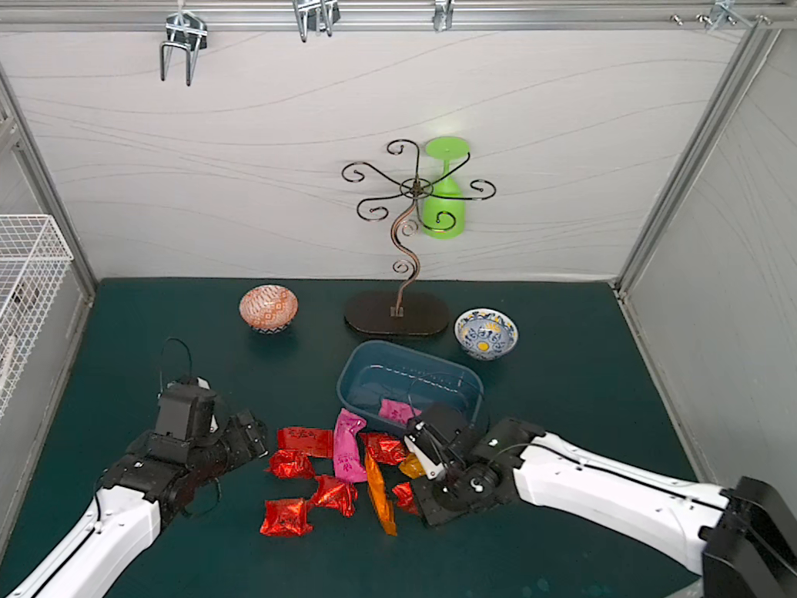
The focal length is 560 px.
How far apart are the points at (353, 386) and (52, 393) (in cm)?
60.3
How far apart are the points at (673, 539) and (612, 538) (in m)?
0.067
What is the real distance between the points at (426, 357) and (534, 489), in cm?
49.6
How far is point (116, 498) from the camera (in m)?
0.560
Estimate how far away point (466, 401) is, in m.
1.039
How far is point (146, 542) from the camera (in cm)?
56.4
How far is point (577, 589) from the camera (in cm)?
83.5
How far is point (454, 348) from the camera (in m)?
1.100
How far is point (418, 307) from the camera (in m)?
1.176
